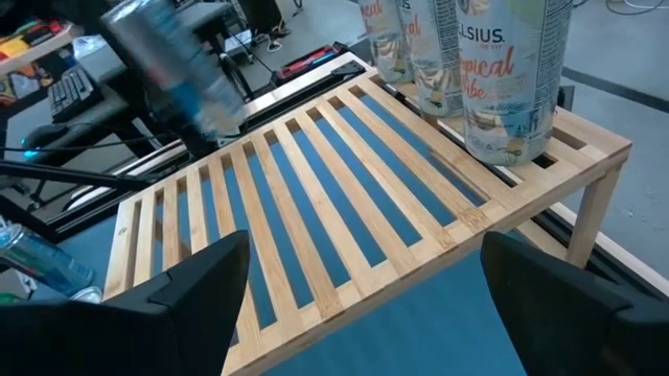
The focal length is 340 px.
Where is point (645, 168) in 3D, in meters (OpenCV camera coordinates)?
(1.187, -0.081, 1.286)

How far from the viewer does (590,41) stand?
76.50 inches

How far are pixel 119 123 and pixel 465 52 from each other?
107.0 centimetres

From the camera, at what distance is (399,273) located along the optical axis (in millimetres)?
208

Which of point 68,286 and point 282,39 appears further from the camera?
point 282,39

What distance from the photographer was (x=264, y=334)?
21.0cm

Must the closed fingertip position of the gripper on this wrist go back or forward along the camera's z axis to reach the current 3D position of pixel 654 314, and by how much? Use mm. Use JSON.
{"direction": "back", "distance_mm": 51}

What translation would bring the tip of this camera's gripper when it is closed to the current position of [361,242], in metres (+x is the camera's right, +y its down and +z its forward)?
(0.007, 0.022, 0.148)

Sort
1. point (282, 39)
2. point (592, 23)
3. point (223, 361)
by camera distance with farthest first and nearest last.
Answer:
point (282, 39), point (592, 23), point (223, 361)

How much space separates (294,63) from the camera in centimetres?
204.2

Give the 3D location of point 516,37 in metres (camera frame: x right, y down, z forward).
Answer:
(0.090, -0.077, 0.168)

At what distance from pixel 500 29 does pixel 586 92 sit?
6.399 feet

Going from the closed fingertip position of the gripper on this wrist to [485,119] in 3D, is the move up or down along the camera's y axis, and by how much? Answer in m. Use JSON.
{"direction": "up", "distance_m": 0.063}

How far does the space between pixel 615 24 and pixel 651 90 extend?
0.70 meters

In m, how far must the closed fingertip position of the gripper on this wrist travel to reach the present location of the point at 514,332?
0.05

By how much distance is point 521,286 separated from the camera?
0.09 metres

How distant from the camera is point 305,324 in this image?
205 millimetres

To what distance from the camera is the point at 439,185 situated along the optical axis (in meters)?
0.24

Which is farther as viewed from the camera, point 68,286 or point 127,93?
point 127,93

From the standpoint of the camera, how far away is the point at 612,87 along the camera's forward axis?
64.52 inches

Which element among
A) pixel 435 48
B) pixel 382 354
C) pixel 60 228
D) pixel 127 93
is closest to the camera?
pixel 435 48

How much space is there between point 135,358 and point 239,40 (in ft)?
12.06

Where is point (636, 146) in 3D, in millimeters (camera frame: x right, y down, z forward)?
(1223, -177, 1367)

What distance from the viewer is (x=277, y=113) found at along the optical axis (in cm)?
74.9

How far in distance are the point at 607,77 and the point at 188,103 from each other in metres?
2.10

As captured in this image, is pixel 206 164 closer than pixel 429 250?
No

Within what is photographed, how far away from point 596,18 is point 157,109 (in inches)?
102.41
